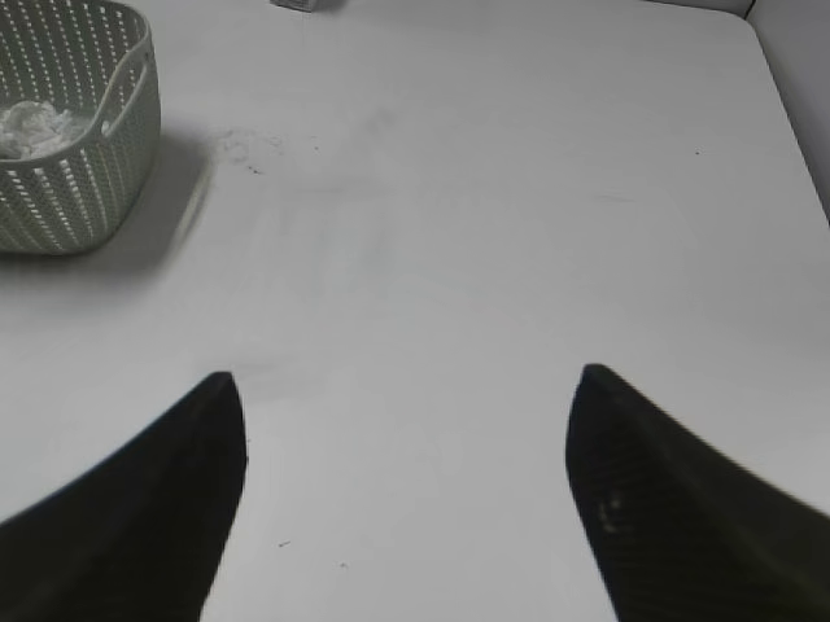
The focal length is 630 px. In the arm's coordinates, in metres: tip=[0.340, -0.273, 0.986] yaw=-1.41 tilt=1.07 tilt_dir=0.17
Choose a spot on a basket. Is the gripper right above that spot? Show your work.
Basket: pixel (79, 55)
Where the gripper would land: (416, 618)
Error right in the image ≈ -0.212 m
Error up in the image ≈ 0.323 m
Image right, in the arm's axes = (cos(yaw), sin(yaw)) = (cos(-1.41), sin(-1.41)) = (0.160, -0.987)
Image up, in the arm's axes = (-sin(yaw), cos(yaw)) = (0.987, 0.160)
Move = error right * image right + error up * image up = -0.212 * (0.160, -0.987) + 0.323 * (0.987, 0.160) = (0.285, 0.261) m
New position = tip + move = (0.340, -0.273) + (0.285, 0.261) = (0.625, -0.012) m
Distance to move = sqrt(0.285^2 + 0.261^2) = 0.386 m
Lined up (within 0.02 m)? 0.386 >= 0.02, so no
